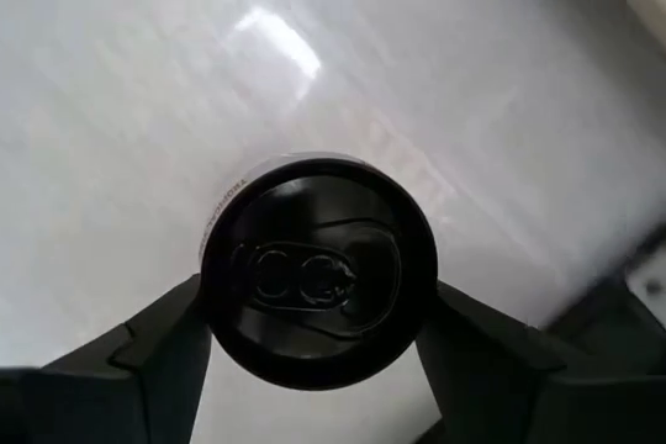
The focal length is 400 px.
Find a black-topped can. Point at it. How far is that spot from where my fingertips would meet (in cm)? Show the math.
Where the fingertips would meet: pixel (315, 291), depth: about 10.9 cm
Black-topped can: pixel (318, 247), depth: about 9.1 cm
Forward = object depth - fingertip depth = 9.1 - 10.9 = -1.8 cm
Right of the fingertips: about -0.1 cm
Down from the fingertips: about -1.3 cm
Total distance = sqrt(forward^2 + right^2 + down^2) = sqrt((-1.8)^2 + (-0.1)^2 + (-1.3)^2) = 2.2 cm
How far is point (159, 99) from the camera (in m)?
0.230
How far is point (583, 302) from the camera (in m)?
0.247
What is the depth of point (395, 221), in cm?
9.1
